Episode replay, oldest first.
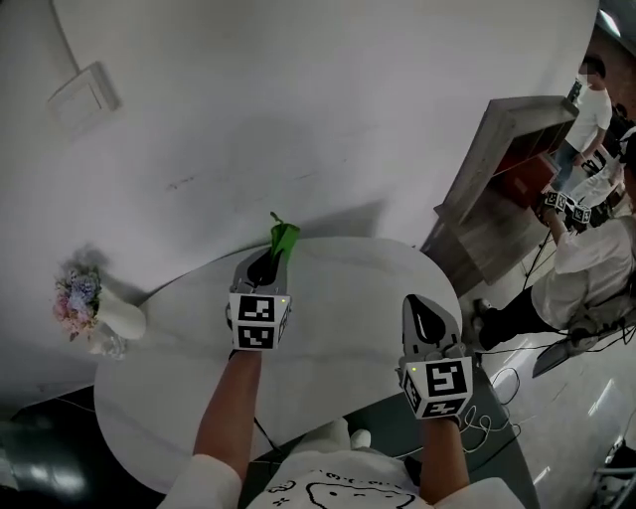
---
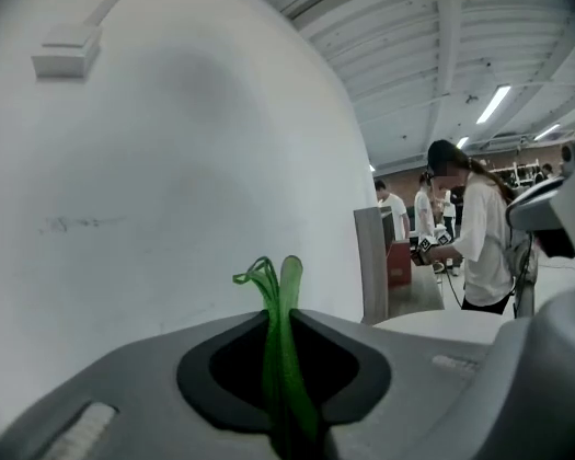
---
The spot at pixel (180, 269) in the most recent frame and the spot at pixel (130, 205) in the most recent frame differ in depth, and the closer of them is the spot at pixel (130, 205) in the most recent frame.
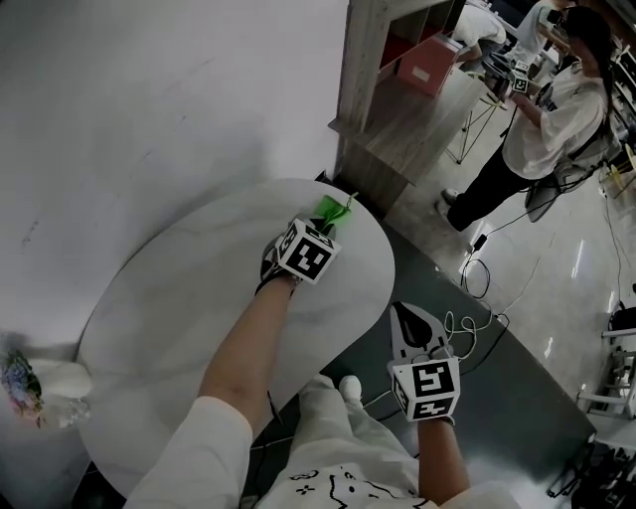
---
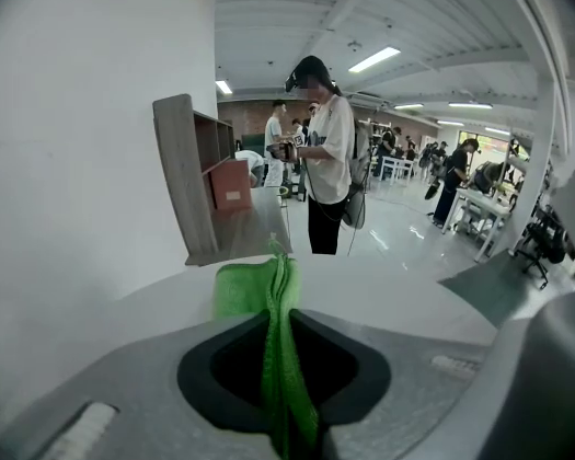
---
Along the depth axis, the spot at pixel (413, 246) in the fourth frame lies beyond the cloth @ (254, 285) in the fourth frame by 66 in.
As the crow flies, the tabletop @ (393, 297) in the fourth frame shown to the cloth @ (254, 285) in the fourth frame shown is 5 in.
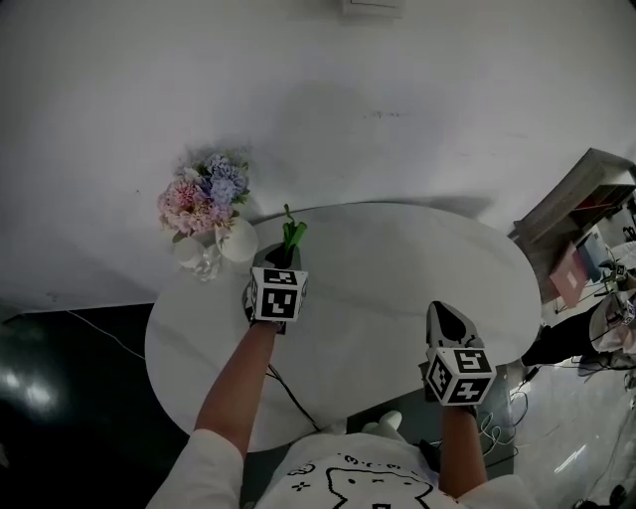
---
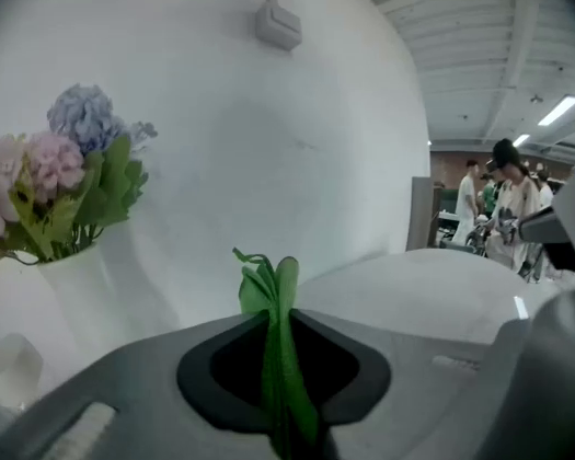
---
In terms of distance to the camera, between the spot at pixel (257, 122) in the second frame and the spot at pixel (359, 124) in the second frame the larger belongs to the spot at pixel (359, 124) in the second frame.
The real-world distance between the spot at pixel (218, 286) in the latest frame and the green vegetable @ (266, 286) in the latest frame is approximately 7 in.
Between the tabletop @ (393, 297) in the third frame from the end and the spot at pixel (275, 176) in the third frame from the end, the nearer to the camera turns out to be the tabletop @ (393, 297) in the third frame from the end.
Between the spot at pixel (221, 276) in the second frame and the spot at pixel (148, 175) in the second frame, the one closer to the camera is the spot at pixel (148, 175) in the second frame.
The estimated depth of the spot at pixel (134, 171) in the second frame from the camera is 6 in.
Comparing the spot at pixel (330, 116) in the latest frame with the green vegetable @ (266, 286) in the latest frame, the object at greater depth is the spot at pixel (330, 116) in the latest frame.
